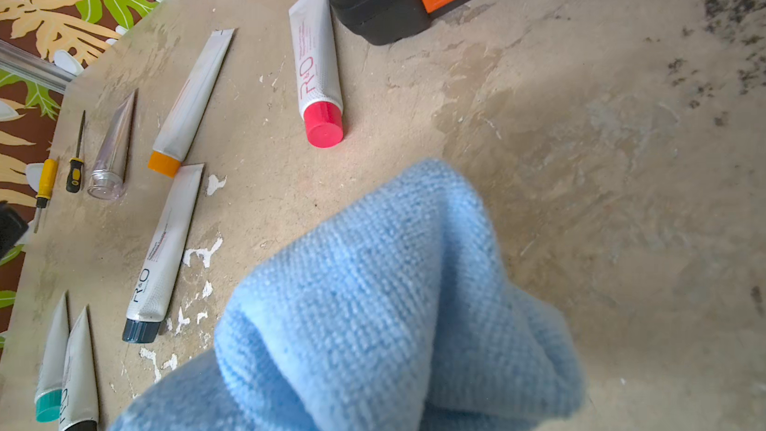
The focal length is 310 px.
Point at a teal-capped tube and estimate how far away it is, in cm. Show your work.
Pixel: (51, 364)
Edge pixels: (44, 422), (60, 299)
Apparent span = √((60 − 44)² + (422 − 299)²) = 124 px
True span ≈ 15.5 cm
Depth = focal length × true span ÷ apparent span = 310 × 15.5 ÷ 124 = 38.8 cm
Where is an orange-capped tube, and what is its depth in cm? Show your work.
Pixel: (190, 94)
Edge pixels: (166, 157), (227, 29)
Apparent span = √((227 − 166)² + (157 − 29)²) = 142 px
True span ≈ 15.5 cm
Depth = focal length × true span ÷ apparent span = 310 × 15.5 ÷ 142 = 33.8 cm
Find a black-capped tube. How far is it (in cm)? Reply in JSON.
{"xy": [77, 378], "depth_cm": 35.3}
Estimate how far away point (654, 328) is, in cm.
13.4
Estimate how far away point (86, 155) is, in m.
0.531
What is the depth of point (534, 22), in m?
0.187
